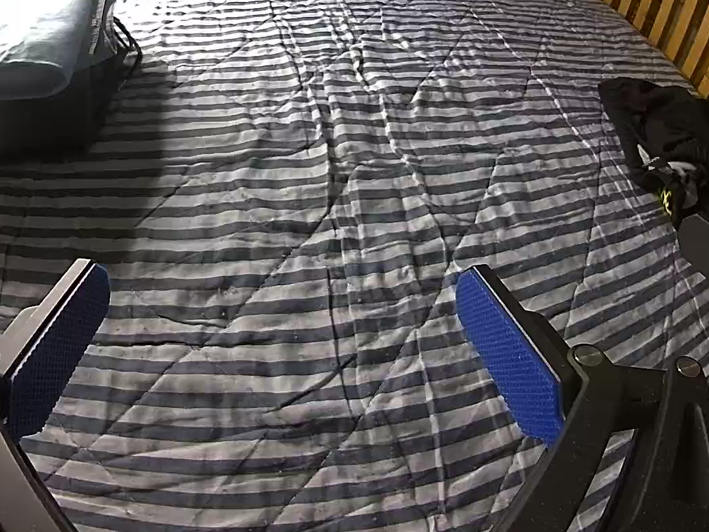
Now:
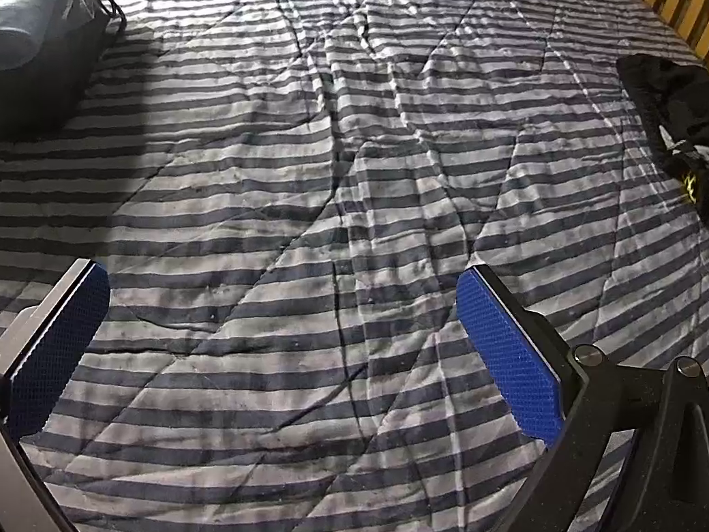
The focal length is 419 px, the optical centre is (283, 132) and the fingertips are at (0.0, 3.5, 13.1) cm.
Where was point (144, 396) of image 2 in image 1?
[163, 381]
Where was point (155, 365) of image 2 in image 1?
[173, 355]
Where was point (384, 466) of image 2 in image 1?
[371, 442]
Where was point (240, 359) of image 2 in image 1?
[247, 349]
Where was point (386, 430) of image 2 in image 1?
[373, 411]
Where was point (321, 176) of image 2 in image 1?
[318, 195]
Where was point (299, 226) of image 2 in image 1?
[299, 238]
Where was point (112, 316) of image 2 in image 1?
[135, 314]
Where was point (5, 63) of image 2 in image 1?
[37, 92]
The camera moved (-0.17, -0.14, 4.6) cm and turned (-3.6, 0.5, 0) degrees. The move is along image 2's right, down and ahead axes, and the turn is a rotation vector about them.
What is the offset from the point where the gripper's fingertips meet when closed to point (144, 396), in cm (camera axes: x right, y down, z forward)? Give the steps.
In image 1: (163, 381)
Lens distortion: too large to triangulate
Estimated depth ≈ 19.3 cm
Right of the camera ≈ -7.8 cm
Down from the camera ≈ 14.9 cm
Offset = (right, down, depth) - fingertips = (-7.8, 14.9, 19.3) - (0.0, 3.5, 13.1) = (-7.8, 11.4, 6.2) cm
Between the fingers? no
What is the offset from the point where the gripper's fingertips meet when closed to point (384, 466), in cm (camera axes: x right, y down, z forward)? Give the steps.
In image 1: (371, 442)
Lens distortion: too large to triangulate
Estimated depth ≈ 16.7 cm
Right of the camera ≈ 5.5 cm
Down from the camera ≈ 17.9 cm
Offset = (right, down, depth) - fingertips = (5.5, 17.9, 16.7) - (0.0, 3.5, 13.1) = (5.5, 14.4, 3.6) cm
Between the fingers? no
